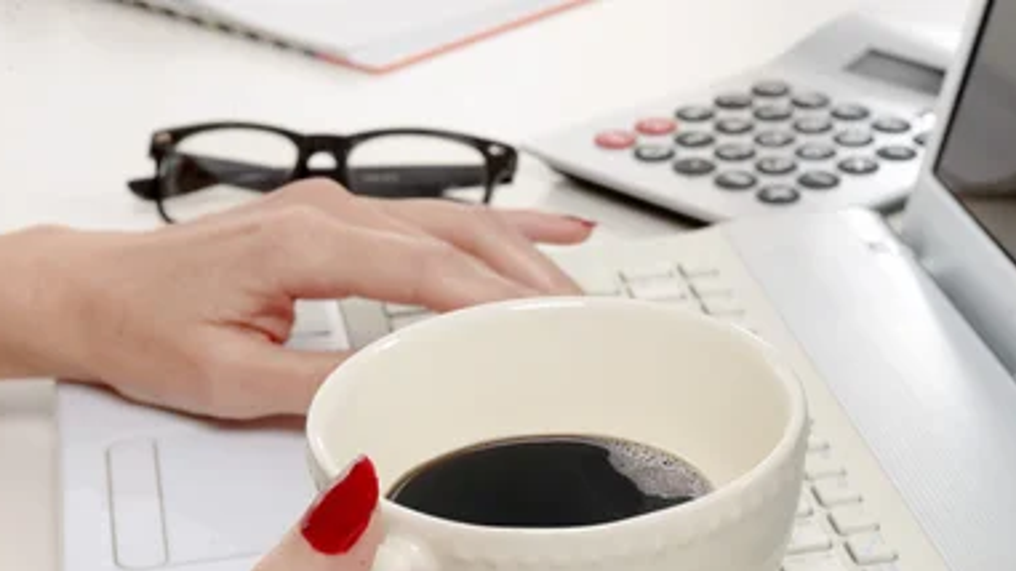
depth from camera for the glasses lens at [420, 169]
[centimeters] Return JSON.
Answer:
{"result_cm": 89.5}
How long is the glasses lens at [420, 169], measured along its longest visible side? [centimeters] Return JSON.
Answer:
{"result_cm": 4.8}
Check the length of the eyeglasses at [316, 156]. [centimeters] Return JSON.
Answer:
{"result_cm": 13.5}
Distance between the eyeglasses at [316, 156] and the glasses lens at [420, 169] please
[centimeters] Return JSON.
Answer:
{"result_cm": 3.9}
